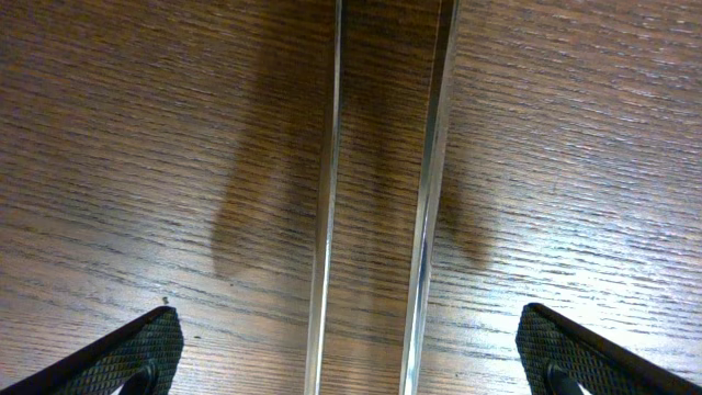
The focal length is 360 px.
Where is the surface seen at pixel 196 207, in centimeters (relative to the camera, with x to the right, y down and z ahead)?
(-4.4, 0.3, 10.1)

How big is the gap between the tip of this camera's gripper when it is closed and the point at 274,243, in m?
0.031

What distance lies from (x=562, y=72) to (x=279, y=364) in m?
0.124

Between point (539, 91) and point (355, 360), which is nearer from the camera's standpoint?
point (539, 91)

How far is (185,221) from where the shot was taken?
0.337 ft

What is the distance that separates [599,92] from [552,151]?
0.056 feet

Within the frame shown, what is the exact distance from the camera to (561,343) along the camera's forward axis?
0.077 metres

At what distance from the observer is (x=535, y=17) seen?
7.9cm

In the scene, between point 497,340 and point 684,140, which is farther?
point 497,340

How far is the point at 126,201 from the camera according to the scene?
3.95 inches

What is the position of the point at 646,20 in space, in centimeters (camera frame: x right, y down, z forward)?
(6.6, -4.0, 7.9)

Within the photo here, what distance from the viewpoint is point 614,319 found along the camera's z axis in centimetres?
11.4

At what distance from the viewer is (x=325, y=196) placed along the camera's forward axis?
9.8 centimetres

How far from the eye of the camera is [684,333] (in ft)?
0.379

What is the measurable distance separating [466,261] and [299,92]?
6.7cm

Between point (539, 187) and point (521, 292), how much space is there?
0.116 feet

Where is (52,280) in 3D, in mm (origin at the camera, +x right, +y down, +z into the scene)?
(-96, 26, 112)

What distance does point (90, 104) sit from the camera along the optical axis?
0.089m

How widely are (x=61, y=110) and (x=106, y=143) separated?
13 mm

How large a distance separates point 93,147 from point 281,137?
51 millimetres

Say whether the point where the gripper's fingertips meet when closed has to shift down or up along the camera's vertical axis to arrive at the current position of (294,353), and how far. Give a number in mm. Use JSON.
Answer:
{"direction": "down", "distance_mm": 20}

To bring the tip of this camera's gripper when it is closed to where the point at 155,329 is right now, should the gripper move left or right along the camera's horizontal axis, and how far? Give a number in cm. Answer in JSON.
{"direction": "left", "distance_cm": 4.6}

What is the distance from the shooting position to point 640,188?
0.312 ft

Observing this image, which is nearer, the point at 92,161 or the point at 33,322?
the point at 92,161

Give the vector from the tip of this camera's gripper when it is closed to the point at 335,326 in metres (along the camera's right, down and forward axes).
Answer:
(-0.005, 0.009, 0.022)
